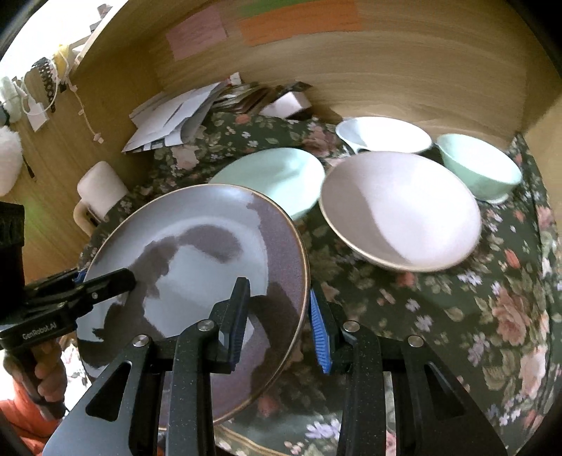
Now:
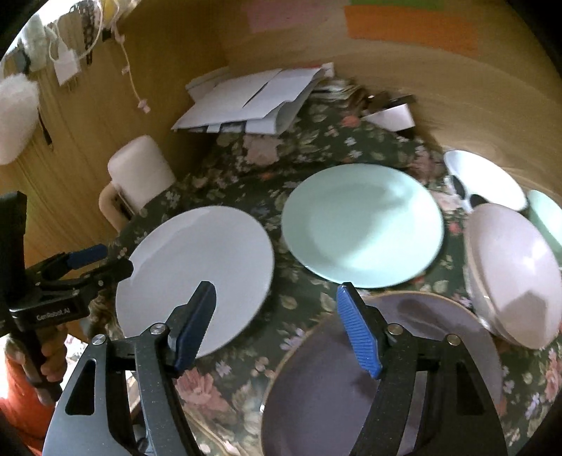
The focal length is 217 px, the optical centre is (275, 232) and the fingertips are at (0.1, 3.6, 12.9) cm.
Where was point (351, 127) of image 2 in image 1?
[244, 123]
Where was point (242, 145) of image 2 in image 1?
[172, 156]
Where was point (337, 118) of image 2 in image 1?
[232, 119]
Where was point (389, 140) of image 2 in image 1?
[278, 125]
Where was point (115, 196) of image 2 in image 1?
[85, 211]
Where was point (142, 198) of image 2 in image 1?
[104, 208]
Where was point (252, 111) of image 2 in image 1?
[169, 129]
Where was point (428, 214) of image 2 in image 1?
[315, 176]
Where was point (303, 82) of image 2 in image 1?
[202, 98]
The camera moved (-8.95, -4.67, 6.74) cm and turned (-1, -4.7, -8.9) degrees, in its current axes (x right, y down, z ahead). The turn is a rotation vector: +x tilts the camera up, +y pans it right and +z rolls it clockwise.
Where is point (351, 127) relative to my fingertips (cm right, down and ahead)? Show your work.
In image 1: (244, 123)
Lens distortion: too large to triangulate
Depth ≈ 23.1 cm
Right of the camera ≈ 9.2 cm
Down from the camera ≈ -12.8 cm
Offset = (right, down, depth) - fingertips = (9.2, -12.8, 23.1) - (0.1, 3.6, 12.9) = (9.1, -16.4, 10.2) cm
Would the fingertips close on that exact spot? no
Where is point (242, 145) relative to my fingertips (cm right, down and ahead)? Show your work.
In image 1: (172, 156)
Lens distortion: too large to triangulate
Depth ≈ 29.5 cm
Right of the camera ≈ -4.7 cm
Down from the camera ≈ -12.6 cm
Offset = (right, down, depth) - fingertips = (-4.7, -12.6, 29.5) - (0.1, 3.6, 12.9) = (-4.8, -16.2, 16.6) cm
Would the fingertips close on that exact spot? no
